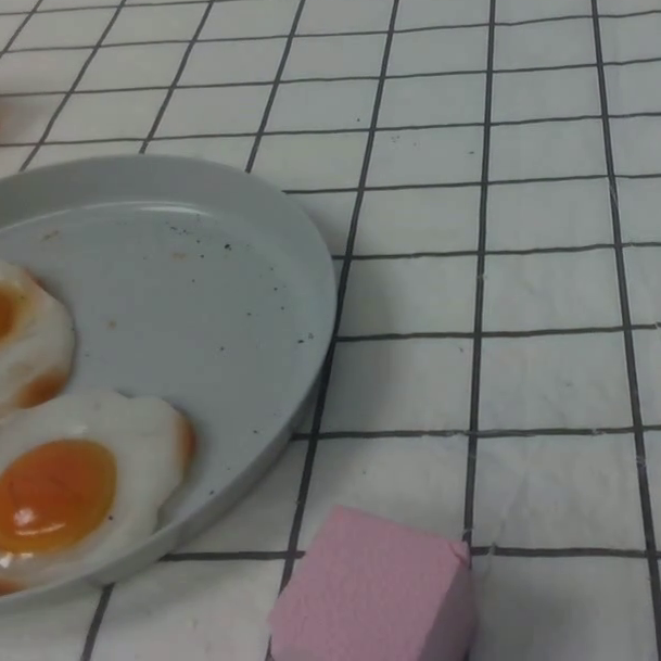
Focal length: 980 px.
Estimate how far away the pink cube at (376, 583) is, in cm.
22.5
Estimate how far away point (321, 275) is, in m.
0.328
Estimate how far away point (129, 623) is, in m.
0.254
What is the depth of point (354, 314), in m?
0.329
